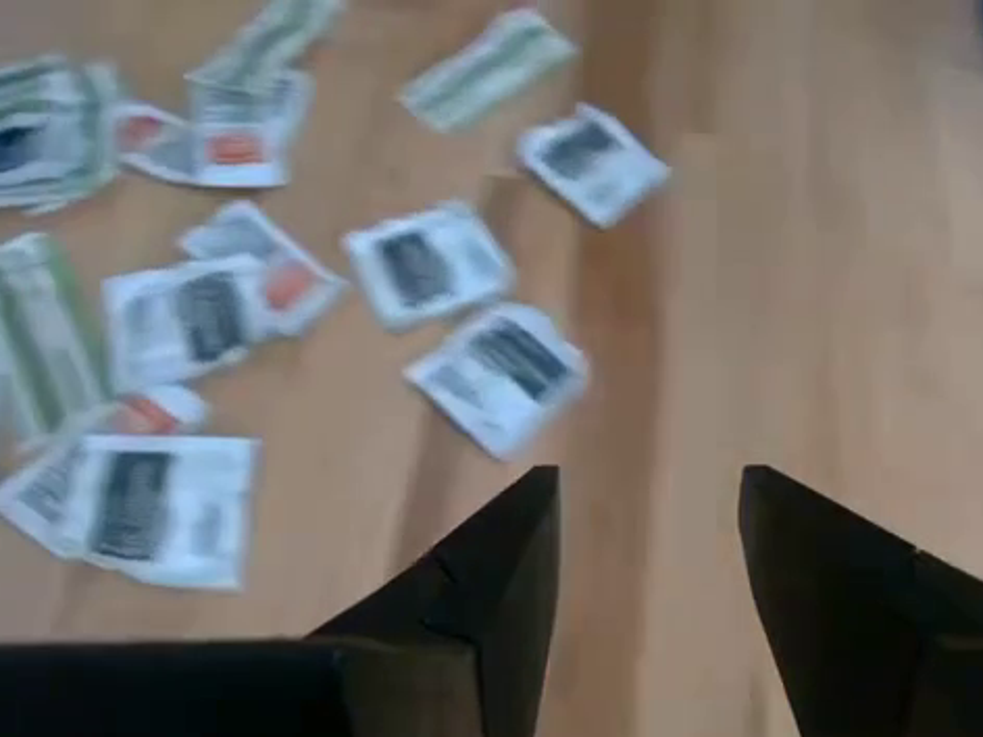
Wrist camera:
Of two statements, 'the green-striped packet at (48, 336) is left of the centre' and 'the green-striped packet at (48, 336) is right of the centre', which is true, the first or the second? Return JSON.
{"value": "the first"}
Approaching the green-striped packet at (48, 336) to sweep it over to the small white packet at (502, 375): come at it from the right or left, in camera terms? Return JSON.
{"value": "left"}
